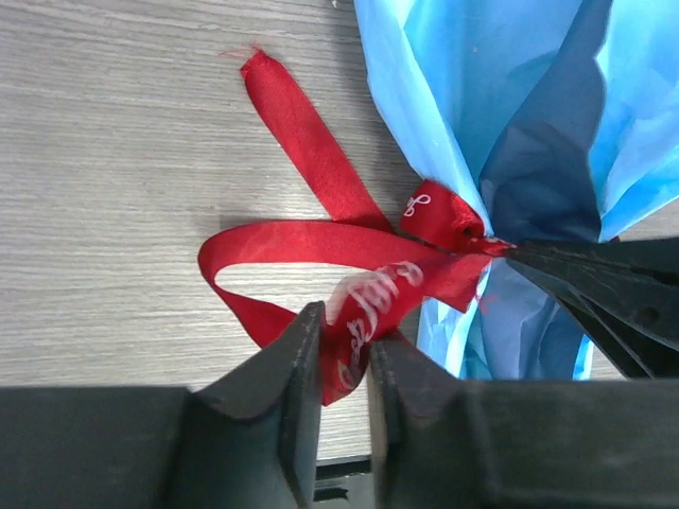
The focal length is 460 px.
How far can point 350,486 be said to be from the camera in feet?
1.089

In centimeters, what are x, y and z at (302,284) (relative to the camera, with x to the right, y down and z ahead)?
(-2.1, 1.8, 27.2)

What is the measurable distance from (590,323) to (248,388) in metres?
0.175

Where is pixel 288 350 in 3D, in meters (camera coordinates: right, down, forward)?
(-0.011, 0.021, 0.101)

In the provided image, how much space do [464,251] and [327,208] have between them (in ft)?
0.274

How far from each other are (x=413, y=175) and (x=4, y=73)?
0.203m

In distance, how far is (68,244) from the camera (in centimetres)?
23.5

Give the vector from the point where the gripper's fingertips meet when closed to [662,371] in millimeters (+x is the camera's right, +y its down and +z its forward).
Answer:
(119, 25, 16)

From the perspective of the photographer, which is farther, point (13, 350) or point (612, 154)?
point (13, 350)

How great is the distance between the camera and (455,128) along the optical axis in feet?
0.792

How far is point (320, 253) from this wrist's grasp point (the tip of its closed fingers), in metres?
0.119

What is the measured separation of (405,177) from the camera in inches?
10.38

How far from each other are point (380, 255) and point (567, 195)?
103 millimetres

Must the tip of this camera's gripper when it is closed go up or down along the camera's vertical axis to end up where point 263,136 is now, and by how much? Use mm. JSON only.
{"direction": "up", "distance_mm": 80}

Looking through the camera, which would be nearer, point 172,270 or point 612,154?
point 612,154

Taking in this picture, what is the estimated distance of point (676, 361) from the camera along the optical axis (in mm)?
159

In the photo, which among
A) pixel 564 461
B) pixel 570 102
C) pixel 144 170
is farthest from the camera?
pixel 144 170

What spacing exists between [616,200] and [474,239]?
0.071m

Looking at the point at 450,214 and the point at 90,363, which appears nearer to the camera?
the point at 450,214

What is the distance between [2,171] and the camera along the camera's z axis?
21.7 cm

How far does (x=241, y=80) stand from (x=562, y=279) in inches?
6.88

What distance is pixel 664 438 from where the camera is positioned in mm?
31

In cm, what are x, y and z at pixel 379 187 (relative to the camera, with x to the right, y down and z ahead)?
(2.3, -3.9, 26.2)

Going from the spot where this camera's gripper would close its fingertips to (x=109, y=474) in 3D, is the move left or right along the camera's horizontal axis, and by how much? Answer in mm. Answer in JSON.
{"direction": "left", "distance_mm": 16}

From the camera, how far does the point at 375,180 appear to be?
260mm

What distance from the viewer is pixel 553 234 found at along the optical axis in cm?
21.7

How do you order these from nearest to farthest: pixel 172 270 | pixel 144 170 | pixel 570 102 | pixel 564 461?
pixel 564 461 < pixel 570 102 < pixel 144 170 < pixel 172 270
